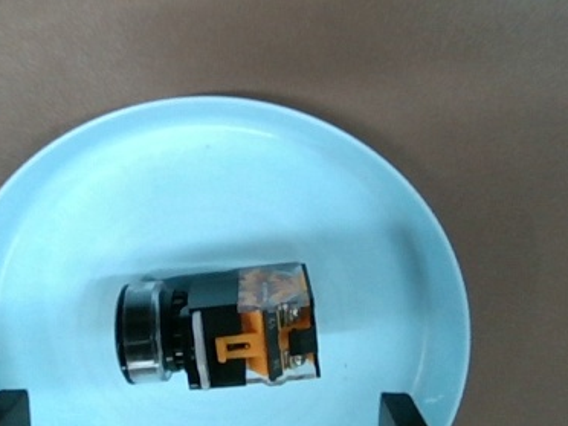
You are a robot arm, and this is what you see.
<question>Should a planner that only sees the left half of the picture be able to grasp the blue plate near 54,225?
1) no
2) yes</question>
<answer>2)</answer>
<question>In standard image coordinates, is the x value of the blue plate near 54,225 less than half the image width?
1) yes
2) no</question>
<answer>1)</answer>
